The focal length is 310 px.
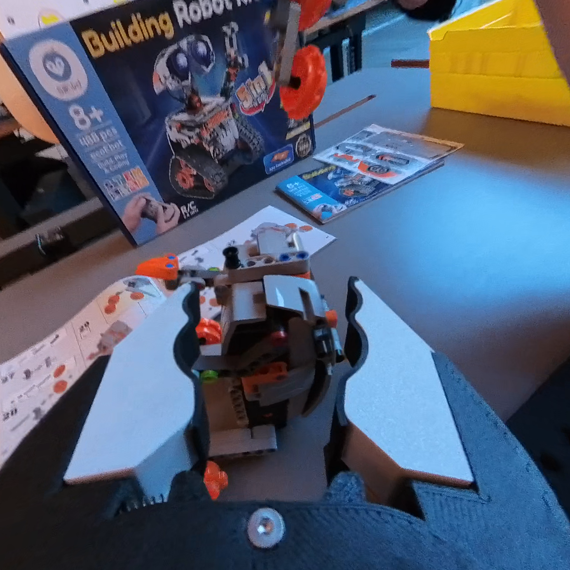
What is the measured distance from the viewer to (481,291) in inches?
10.37

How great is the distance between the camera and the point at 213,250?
380mm

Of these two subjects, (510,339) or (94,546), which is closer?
(94,546)

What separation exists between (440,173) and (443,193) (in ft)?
0.147

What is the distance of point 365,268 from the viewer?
1.021 feet

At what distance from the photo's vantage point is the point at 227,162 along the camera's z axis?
447mm

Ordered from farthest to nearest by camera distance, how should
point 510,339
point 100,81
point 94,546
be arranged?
point 100,81 → point 510,339 → point 94,546

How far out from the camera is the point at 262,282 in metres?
0.145

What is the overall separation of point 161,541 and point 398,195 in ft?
1.333

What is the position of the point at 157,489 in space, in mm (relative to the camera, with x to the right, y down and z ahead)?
(-27, 44, 63)

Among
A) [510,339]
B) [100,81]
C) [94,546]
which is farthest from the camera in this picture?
[100,81]

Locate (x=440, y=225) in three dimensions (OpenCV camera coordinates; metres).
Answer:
(0.159, -0.059, 0.334)

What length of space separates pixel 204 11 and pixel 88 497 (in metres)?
0.447

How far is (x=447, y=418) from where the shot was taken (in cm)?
7.1

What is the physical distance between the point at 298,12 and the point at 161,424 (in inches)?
8.94

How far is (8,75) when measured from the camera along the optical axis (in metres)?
0.367

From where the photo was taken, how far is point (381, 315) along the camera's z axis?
107mm

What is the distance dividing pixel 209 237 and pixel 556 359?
0.361m

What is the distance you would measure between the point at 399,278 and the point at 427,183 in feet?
0.558

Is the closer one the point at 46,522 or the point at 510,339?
the point at 46,522

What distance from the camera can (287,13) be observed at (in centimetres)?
19.0

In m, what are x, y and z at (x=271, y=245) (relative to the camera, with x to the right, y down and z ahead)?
(-0.007, -0.019, 0.158)
